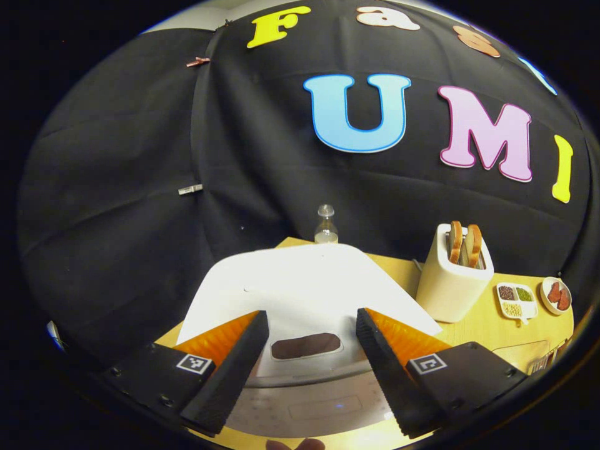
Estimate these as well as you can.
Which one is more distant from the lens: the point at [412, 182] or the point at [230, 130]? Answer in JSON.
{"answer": "point at [230, 130]"}
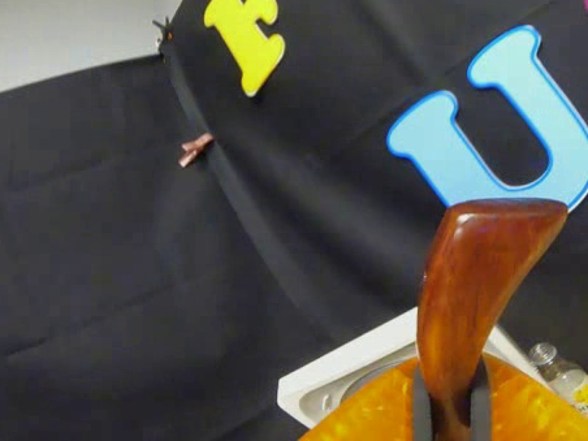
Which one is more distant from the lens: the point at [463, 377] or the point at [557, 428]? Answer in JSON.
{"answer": "point at [463, 377]"}
